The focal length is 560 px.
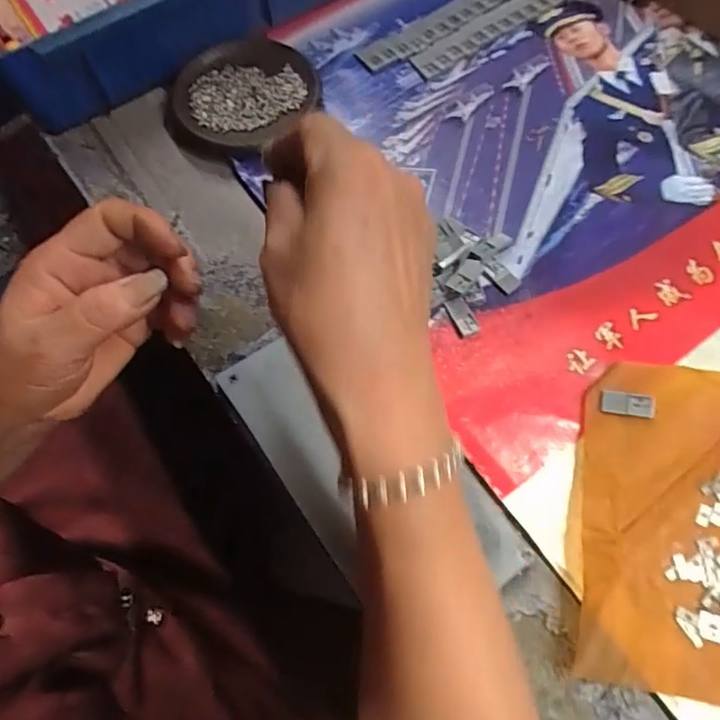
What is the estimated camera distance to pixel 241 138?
0.42 metres

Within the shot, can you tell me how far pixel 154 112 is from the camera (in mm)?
452

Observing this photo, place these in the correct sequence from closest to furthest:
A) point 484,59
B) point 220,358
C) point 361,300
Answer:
point 361,300 < point 220,358 < point 484,59

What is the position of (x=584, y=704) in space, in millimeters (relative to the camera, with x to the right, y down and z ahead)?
(116, 177, 286)

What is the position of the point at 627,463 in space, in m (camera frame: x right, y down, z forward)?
(0.154, 0.060, 0.320)

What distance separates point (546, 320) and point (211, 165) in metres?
0.28

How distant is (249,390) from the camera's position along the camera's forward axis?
347 mm

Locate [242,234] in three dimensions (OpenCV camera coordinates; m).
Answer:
(-0.085, -0.091, 0.403)

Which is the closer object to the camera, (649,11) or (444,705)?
(444,705)

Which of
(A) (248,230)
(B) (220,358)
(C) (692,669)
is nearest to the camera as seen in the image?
(C) (692,669)

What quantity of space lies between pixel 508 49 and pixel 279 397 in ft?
1.14

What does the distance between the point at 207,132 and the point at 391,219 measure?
28.7cm

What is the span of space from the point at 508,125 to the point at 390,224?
0.931 feet

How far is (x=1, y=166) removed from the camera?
2.150 feet

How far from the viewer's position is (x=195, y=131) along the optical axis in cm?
43.0

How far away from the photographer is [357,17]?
1.556ft

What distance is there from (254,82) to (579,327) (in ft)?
1.04

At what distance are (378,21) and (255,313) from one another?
284 millimetres

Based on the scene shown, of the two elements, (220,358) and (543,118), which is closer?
(220,358)

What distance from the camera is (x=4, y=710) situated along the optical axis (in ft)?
0.74

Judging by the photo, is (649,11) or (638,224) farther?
(649,11)

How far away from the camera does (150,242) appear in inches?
10.16

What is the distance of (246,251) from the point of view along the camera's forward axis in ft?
1.31
